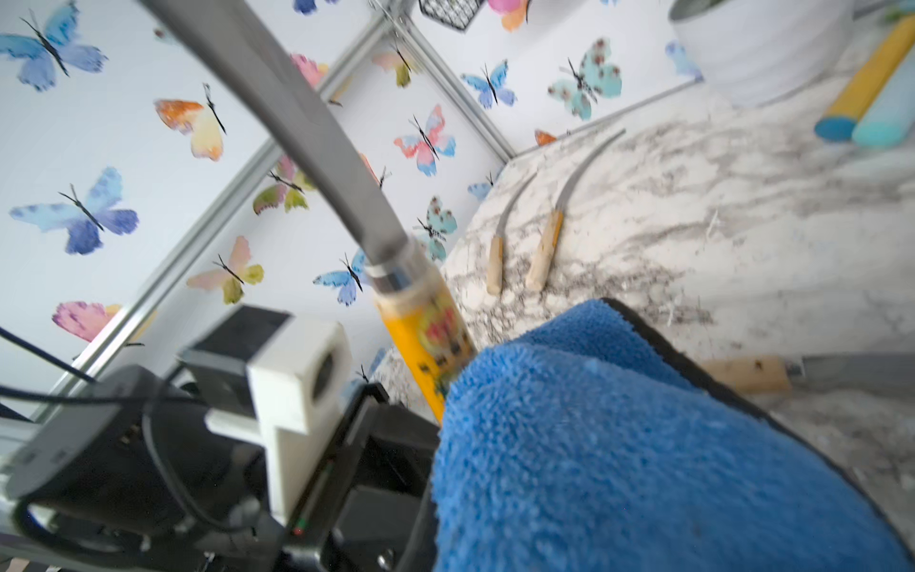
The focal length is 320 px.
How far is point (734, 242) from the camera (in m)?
0.271
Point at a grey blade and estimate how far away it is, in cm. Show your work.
Position in the image: (598, 149)
Edge pixels: (555, 208), (612, 136)
Span in the image = √((612 - 555)² + (208 - 136)²) = 92 px
Real span ≈ 14.3 cm
Distance from the camera = focal length · real span / span in the image = 320 · 14.3 / 92 = 49.7 cm
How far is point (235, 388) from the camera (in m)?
0.110
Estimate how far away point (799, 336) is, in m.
0.206
